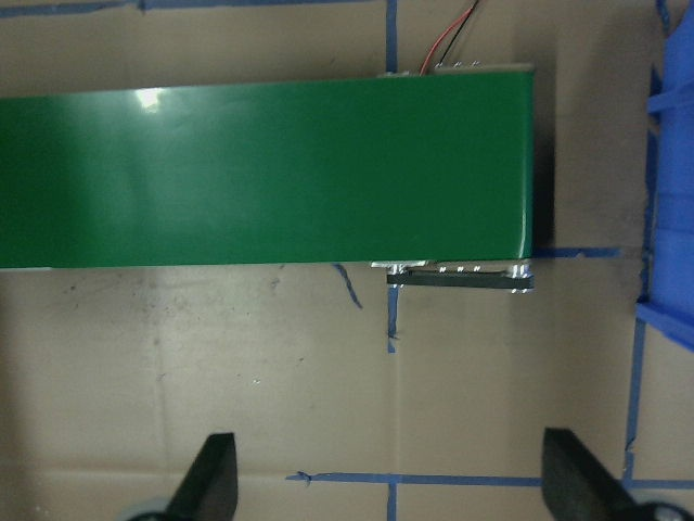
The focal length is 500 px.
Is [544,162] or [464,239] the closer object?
[464,239]

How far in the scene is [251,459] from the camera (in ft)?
1.76

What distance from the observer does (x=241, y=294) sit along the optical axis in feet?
1.68

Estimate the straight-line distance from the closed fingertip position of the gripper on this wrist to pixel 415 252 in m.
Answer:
0.27

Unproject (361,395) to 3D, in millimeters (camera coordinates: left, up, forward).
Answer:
(-13, -139, 518)

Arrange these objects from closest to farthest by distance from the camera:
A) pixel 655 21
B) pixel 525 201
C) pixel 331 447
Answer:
1. pixel 525 201
2. pixel 655 21
3. pixel 331 447

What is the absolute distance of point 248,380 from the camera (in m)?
0.52

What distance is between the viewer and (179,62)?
479mm

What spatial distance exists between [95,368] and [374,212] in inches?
13.70

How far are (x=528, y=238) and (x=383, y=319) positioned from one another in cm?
16.5

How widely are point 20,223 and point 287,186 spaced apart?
0.795 ft

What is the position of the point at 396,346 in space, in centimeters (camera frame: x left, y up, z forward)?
(-4.7, -8.7, 50.8)

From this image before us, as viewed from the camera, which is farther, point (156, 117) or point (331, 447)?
point (331, 447)

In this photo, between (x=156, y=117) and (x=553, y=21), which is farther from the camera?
(x=553, y=21)

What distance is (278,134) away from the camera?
0.41 metres

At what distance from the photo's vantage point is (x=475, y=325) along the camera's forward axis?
19.65 inches

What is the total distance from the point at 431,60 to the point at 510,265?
202 millimetres

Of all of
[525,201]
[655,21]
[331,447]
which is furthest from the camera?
[331,447]

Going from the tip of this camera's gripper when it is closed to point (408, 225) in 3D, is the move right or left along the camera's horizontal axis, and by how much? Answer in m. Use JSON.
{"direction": "right", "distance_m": 0.037}

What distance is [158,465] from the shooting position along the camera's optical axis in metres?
0.55

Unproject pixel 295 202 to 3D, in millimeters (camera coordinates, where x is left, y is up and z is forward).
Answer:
(45, 49, 422)

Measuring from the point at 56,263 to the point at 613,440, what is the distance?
1.828ft

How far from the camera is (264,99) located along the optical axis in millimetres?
409

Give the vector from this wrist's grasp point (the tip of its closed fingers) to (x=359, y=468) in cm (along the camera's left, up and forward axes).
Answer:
(0.1, -16.1, 37.0)

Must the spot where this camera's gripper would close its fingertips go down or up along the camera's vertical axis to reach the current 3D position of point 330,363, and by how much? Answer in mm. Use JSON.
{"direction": "down", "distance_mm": 47}

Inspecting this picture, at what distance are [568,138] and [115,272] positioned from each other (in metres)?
0.46

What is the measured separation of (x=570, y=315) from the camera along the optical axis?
49.1 centimetres
